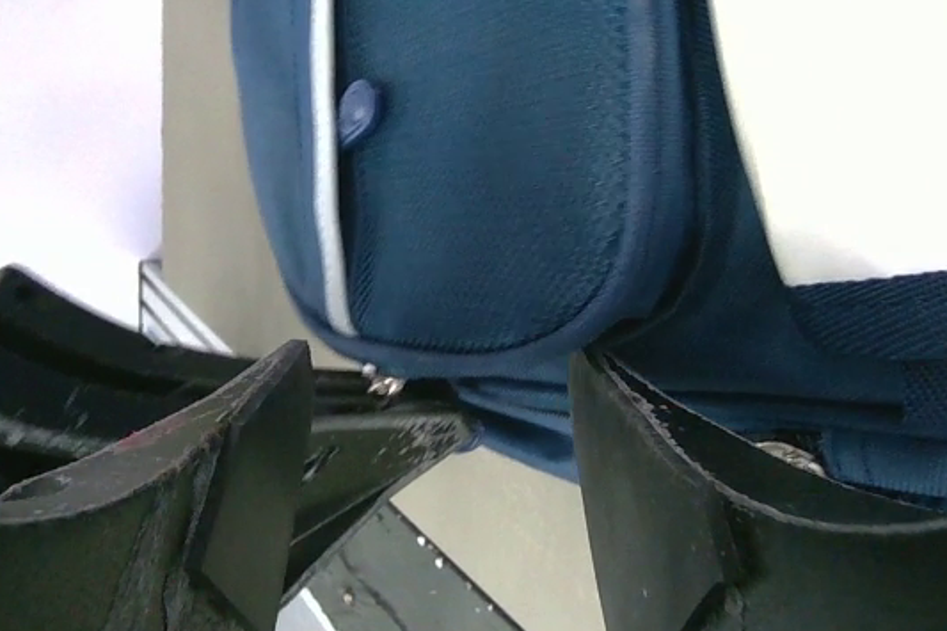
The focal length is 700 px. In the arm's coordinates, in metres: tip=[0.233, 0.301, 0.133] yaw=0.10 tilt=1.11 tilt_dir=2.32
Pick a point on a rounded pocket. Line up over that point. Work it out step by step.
Rounded pocket: at (496, 91)
Going straight down, the gripper lands at: (471, 347)
Offset right in the picture ~ 0.005 m
Offset up in the picture ~ 0.056 m
Picture right, in the arm's axes = (cos(yaw), sin(yaw)) = (cos(0.10), sin(0.10)) = (0.995, 0.100)
Picture up, in the arm's axes = (-sin(yaw), cos(yaw)) = (-0.100, 0.995)
Move = offset right * picture right + offset up * picture up = 0.005 * (0.995, 0.100) + 0.056 * (-0.100, 0.995) = (-0.001, 0.056) m
Goal = tip + move = (0.233, 0.301) + (-0.001, 0.056) = (0.232, 0.357) m
Length of the move = sqrt((-0.001)**2 + 0.056**2) = 0.056 m
Lined up before the move (within 0.02 m)? 0.056 >= 0.02, so no
